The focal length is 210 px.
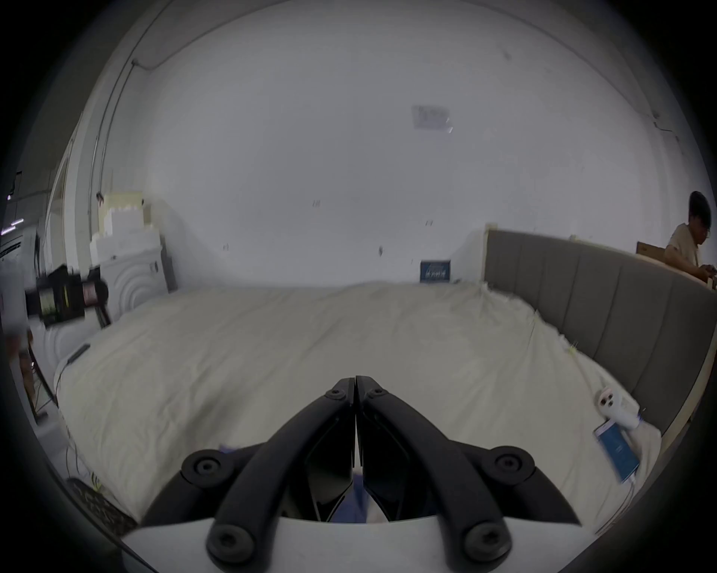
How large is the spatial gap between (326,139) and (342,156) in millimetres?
146

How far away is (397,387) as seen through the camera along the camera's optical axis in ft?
1.332

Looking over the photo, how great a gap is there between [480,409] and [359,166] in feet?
3.765

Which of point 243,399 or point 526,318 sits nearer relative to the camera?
point 243,399

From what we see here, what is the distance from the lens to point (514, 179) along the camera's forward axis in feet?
3.145

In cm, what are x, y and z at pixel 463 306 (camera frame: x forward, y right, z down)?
(74.1, 39.9, 7.3)

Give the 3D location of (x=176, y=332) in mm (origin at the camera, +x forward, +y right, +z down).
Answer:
(599, -699, 174)

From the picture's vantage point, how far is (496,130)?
87.4cm

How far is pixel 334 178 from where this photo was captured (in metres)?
1.044

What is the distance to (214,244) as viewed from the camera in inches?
46.63

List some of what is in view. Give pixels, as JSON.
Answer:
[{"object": "phone", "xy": [617, 452]}]

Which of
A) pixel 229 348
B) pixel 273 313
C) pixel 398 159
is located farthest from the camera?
pixel 398 159

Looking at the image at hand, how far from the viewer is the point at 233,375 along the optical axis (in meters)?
0.429

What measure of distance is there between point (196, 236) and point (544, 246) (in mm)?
1900

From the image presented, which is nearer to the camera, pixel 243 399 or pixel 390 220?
pixel 243 399

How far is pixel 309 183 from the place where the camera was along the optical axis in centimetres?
105.7

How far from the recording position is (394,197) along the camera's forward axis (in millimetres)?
1059

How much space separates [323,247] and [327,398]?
3.684 feet
